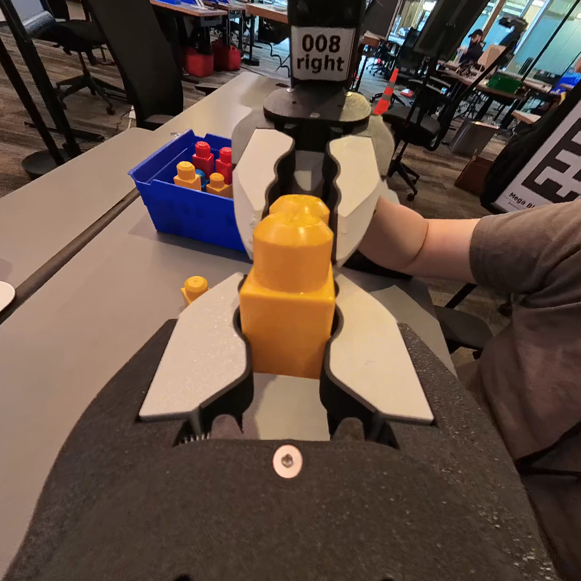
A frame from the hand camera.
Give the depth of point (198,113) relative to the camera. 90.2 centimetres
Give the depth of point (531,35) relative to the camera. 427.8 centimetres
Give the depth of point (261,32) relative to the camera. 150.5 centimetres
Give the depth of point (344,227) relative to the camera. 11.2 centimetres
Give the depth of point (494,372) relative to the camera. 34.8 centimetres
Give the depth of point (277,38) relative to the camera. 147.9 centimetres
